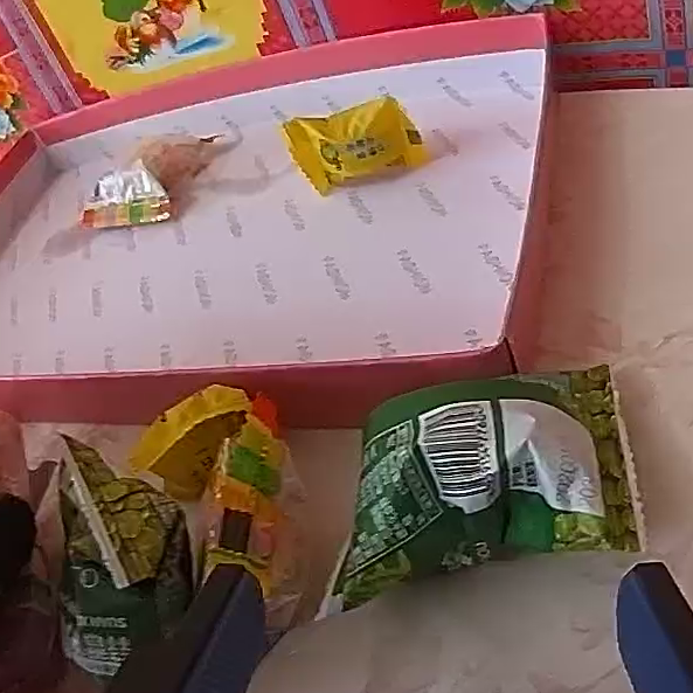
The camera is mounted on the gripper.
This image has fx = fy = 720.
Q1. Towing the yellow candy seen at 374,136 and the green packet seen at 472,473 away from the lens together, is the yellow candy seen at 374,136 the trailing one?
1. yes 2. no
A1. 2

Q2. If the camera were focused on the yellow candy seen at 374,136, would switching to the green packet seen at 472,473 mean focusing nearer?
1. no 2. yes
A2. 2

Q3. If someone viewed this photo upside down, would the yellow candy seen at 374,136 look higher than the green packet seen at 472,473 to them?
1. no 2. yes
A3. 1

